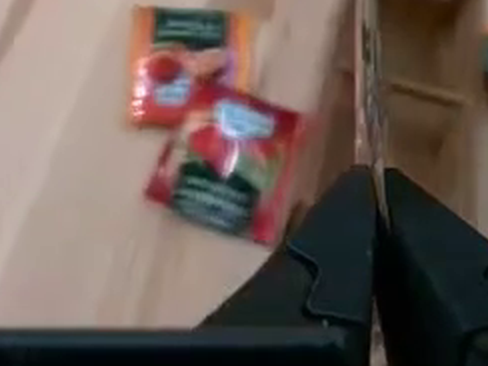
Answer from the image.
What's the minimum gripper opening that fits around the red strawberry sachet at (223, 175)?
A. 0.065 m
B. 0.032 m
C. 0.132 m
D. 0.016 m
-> A
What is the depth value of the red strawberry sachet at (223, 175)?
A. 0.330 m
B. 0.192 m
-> A
